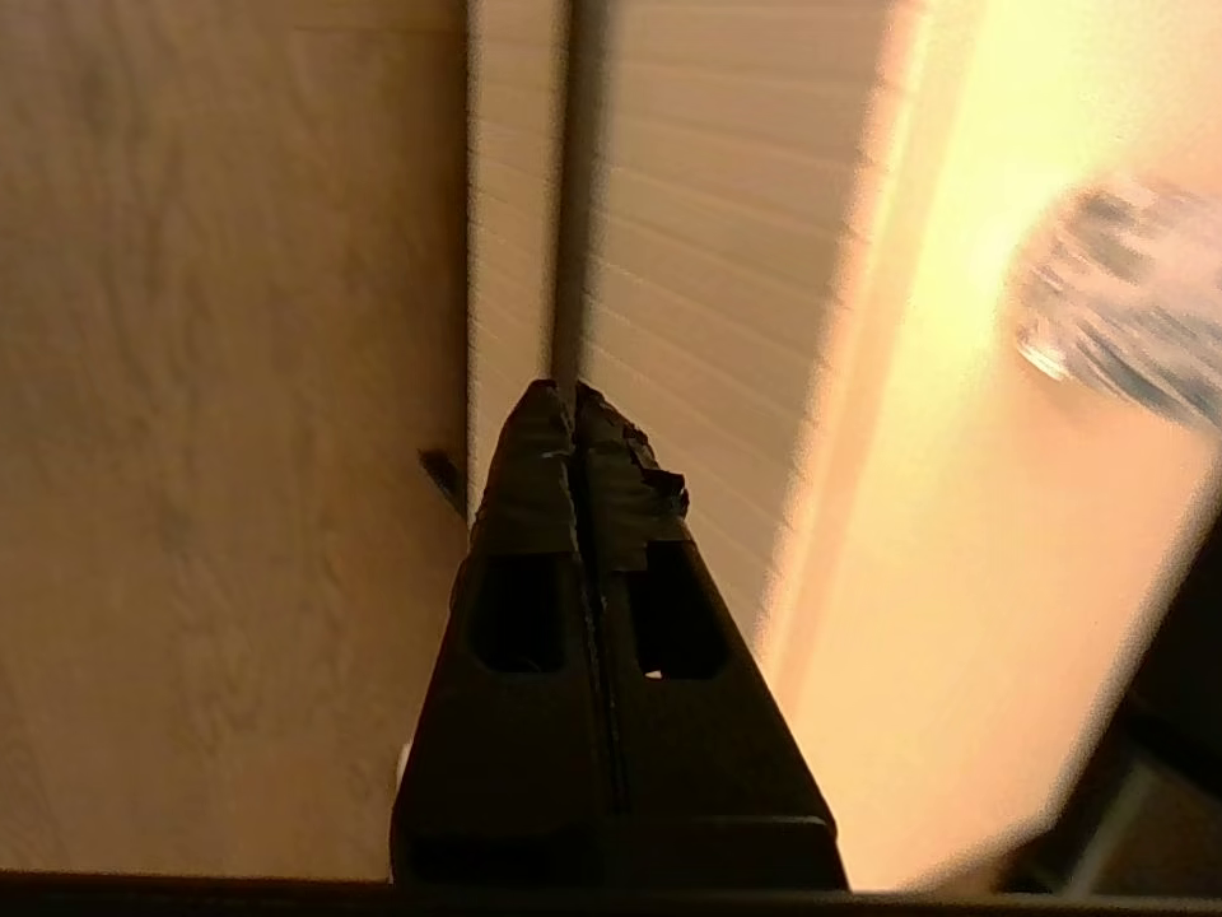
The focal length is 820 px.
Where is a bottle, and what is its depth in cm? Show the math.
Position in the image: (1164, 320)
Edges: (1155, 412), (1178, 189)
Apparent size = √((1178 − 1155)² + (412 − 189)²) = 224 px
Real size ≈ 7.1 cm
Distance = focal length × real size ÷ apparent size = 820 × 7.1 ÷ 224 = 26.0 cm
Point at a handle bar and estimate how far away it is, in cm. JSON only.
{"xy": [572, 191], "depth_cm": 38.7}
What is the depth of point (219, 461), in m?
0.654
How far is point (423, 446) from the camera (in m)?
0.730
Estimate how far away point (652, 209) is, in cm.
33.9
